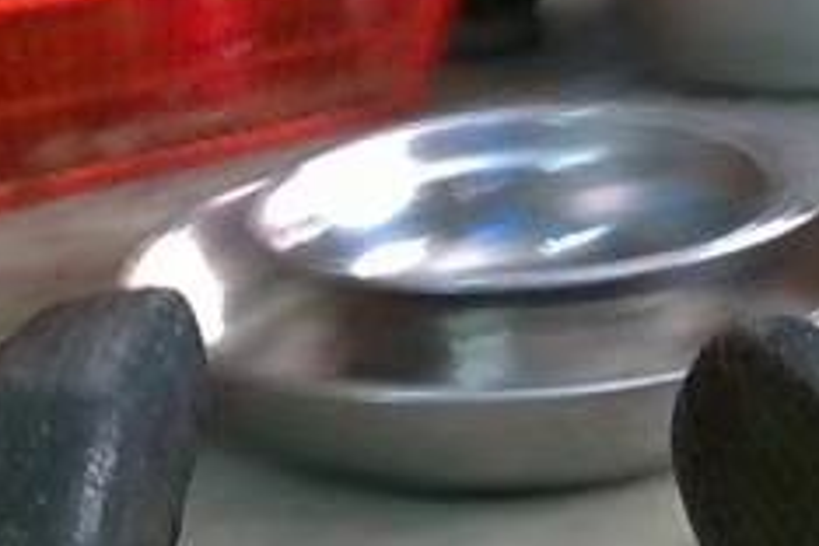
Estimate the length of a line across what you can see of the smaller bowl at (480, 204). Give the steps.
Actual size ≈ 13.6 cm
Endpoints: (253, 213), (795, 193)
Apparent size = √((795 − 253)² + (213 − 193)²) = 542 px
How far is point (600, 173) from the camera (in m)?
0.408
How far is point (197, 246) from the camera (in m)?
0.403
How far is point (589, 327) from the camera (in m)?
0.322
